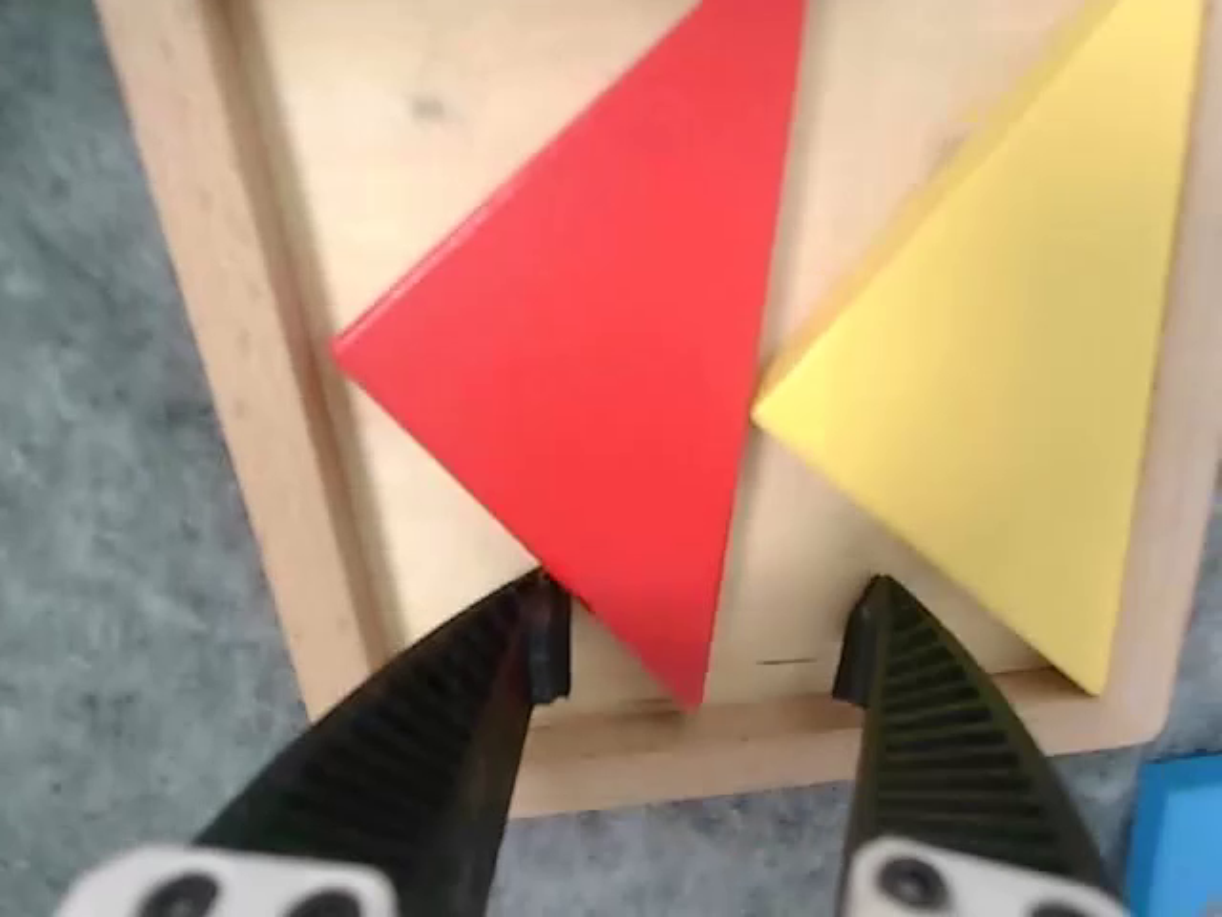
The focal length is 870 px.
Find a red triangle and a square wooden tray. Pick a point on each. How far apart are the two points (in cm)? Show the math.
Red triangle: pixel (592, 383), depth ≈ 11.3 cm
Square wooden tray: pixel (189, 289), depth ≈ 10.4 cm
Gap across the image ≈ 4.9 cm
Depth gap = 11.3 - 10.4 = 0.9 cm
Total distance = √(gap across the image² + depth gap²) = √(4.9² + 0.9²) = 5.0 cm
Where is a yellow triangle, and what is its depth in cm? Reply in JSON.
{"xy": [993, 383], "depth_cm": 11.7}
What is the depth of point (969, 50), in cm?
10.8
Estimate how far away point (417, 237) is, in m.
0.111
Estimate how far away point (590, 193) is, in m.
0.105
